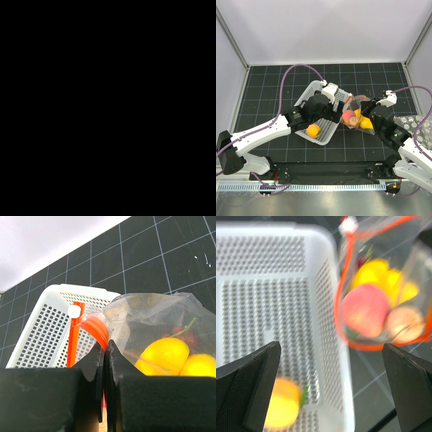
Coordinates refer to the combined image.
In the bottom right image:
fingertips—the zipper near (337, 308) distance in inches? 3.5 inches
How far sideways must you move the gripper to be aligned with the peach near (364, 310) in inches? Right: 1.6 inches
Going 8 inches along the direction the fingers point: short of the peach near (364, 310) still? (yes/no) No
